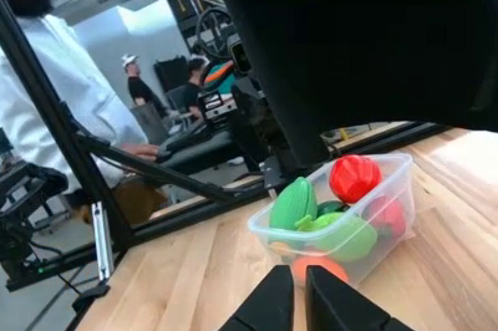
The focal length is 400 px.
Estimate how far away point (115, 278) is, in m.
0.696
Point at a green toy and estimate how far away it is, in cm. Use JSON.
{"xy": [294, 207], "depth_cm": 42.6}
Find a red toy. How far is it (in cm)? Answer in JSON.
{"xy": [355, 178], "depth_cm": 44.2}
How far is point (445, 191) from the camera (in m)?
0.518
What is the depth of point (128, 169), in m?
0.810
